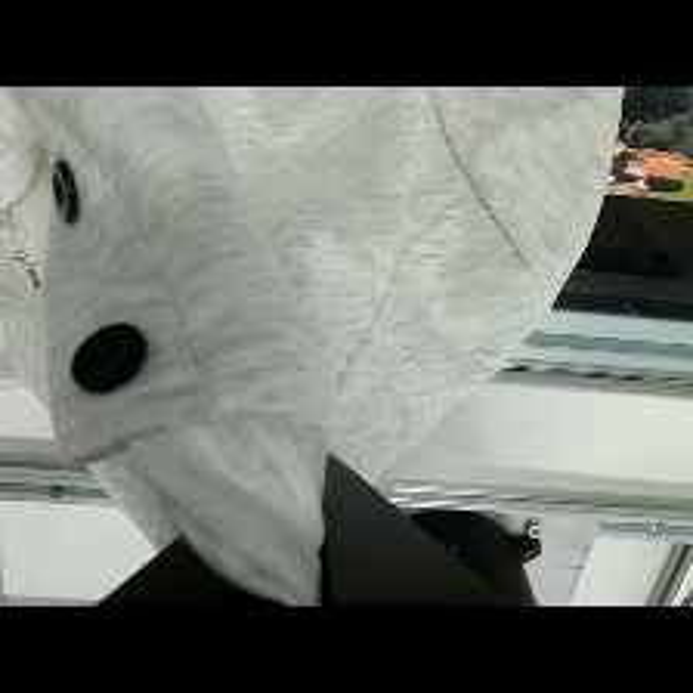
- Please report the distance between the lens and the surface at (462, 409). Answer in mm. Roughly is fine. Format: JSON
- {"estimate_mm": 452}
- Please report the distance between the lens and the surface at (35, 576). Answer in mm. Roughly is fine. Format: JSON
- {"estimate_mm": 529}
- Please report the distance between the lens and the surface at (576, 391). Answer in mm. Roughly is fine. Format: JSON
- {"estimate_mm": 448}
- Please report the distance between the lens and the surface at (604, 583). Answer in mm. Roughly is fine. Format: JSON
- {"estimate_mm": 542}
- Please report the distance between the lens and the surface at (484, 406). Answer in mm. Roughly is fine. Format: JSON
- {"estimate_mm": 452}
